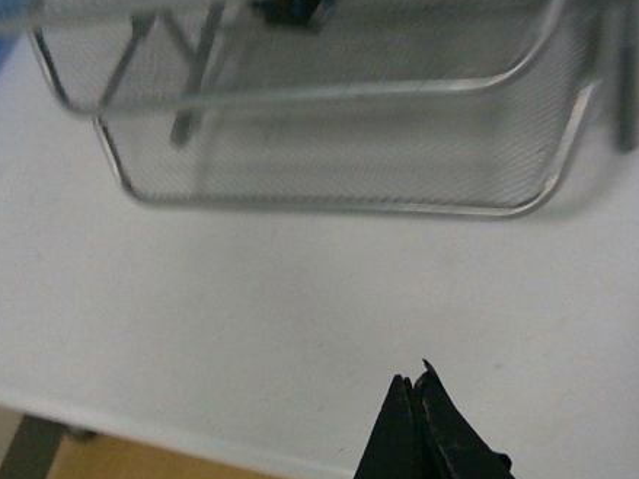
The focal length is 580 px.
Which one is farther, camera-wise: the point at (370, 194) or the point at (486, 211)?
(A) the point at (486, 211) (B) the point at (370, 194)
(B) the point at (370, 194)
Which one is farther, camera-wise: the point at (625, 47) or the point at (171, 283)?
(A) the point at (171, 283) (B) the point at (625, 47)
(A) the point at (171, 283)
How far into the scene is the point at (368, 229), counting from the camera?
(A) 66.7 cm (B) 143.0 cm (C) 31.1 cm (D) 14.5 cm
(C) 31.1 cm
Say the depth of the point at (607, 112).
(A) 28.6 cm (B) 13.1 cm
(A) 28.6 cm
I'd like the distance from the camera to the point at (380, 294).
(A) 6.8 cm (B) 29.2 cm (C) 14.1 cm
(B) 29.2 cm
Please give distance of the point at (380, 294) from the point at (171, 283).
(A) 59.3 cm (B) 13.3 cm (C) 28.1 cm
(B) 13.3 cm
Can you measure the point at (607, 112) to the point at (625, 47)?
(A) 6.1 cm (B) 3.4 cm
(B) 3.4 cm
